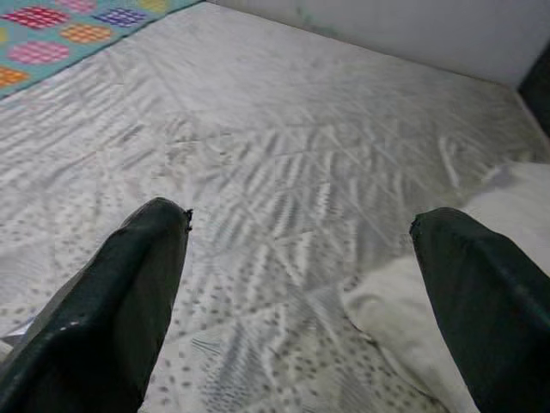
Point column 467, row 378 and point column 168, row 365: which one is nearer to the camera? point column 467, row 378
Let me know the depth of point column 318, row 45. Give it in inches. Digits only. 49.3
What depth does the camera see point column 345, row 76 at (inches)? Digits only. 43.2
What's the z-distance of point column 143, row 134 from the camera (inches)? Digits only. 27.4
